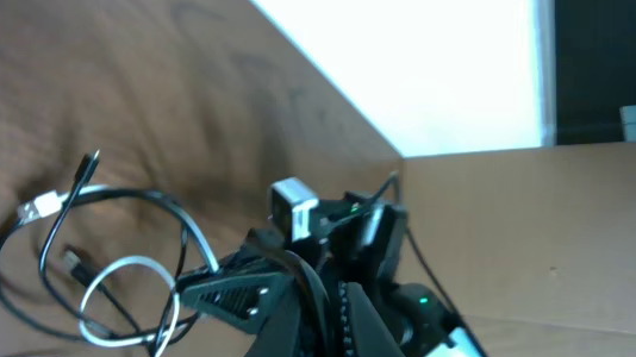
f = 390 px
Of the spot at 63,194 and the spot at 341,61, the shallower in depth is the spot at 63,194.
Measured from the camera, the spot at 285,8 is 60 cm away.
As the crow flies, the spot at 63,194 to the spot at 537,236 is 92 cm.
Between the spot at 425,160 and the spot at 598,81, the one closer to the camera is the spot at 598,81.
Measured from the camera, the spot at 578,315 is 81 cm away.
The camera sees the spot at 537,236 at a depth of 89 cm.
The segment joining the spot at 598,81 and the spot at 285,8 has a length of 61 cm.
